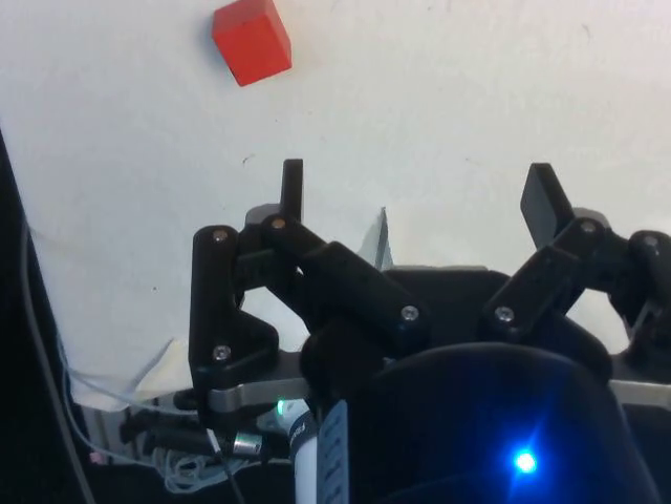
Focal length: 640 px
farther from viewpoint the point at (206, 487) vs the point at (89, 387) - the point at (206, 487)
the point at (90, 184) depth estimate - 65 centimeters
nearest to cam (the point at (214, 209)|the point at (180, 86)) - the point at (180, 86)
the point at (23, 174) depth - 64 centimeters
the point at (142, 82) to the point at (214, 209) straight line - 15 centimeters
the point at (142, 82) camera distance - 58 centimeters
